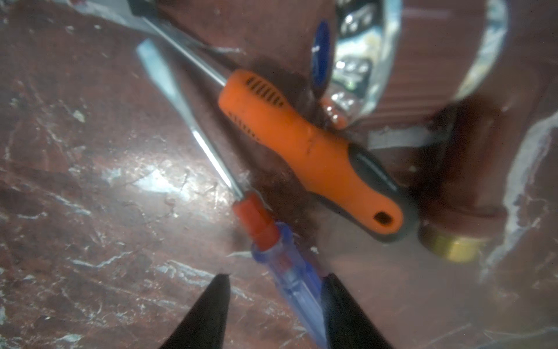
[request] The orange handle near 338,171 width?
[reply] 1.9cm
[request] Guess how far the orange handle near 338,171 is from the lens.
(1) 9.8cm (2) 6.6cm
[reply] (2)
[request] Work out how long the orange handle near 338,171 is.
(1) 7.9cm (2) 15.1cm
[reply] (1)
